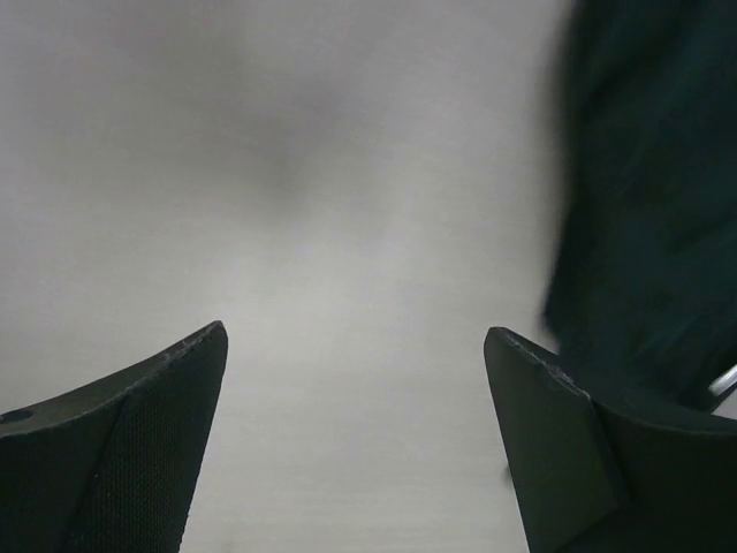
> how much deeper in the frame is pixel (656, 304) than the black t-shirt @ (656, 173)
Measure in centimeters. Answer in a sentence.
Depth difference is 4.2 centimeters.
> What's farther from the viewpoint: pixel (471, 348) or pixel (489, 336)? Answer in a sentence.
That would be pixel (471, 348).
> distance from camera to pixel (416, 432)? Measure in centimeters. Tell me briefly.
About 30.8 centimeters.
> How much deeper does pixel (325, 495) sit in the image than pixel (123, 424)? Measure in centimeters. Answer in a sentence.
Pixel (325, 495) is 22.3 centimeters farther back.
